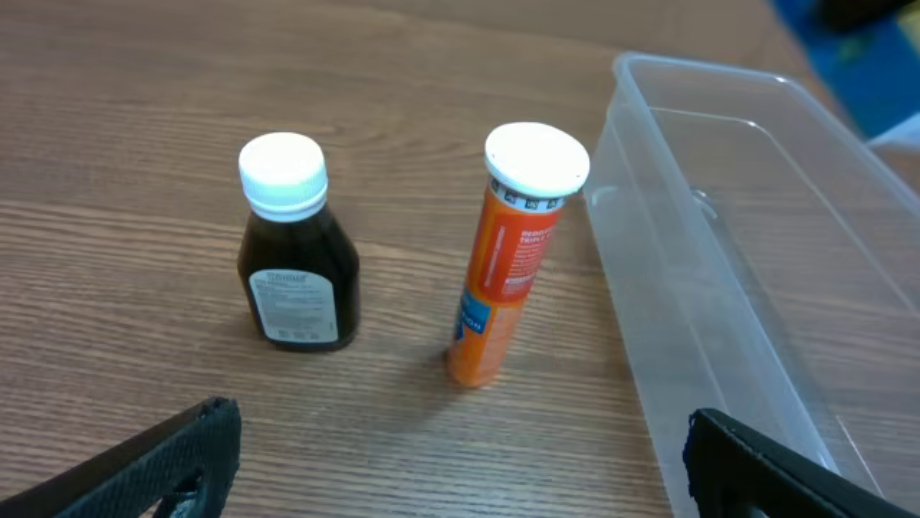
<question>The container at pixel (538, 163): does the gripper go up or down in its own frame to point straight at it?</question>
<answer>up</answer>
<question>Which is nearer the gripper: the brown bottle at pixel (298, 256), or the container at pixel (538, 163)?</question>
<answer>container</answer>
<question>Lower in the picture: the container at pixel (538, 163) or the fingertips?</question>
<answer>the fingertips</answer>
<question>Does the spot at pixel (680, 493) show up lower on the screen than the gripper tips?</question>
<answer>yes</answer>
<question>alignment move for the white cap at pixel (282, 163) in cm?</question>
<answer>left by 6.3; up by 3.0</answer>
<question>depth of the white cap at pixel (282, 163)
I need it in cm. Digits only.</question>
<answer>16.5</answer>
